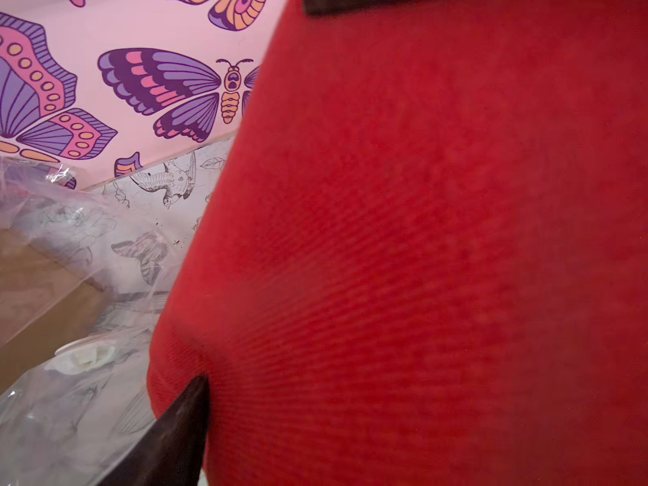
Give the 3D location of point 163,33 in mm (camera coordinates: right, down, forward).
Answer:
(-214, -262, 335)

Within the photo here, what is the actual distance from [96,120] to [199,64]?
169mm

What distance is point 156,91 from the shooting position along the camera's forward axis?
0.376 metres

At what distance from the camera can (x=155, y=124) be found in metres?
0.407

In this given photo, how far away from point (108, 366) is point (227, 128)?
39.1cm

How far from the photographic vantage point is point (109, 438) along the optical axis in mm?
255

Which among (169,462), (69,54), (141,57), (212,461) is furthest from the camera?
(141,57)

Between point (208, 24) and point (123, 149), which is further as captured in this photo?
point (123, 149)

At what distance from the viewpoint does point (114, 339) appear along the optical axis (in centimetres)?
29.6

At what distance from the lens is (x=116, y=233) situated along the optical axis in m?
0.360

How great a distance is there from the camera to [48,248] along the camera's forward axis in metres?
0.339

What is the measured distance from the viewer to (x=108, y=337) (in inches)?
11.66

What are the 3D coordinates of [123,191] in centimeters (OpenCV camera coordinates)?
(-31.9, -7.6, 39.5)

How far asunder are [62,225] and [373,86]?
49.5cm

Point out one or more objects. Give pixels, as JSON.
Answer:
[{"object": "white valve cap", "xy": [84, 358]}]

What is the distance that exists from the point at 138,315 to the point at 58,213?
0.723 ft

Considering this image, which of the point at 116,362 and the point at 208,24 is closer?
the point at 116,362

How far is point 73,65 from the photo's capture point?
302 mm
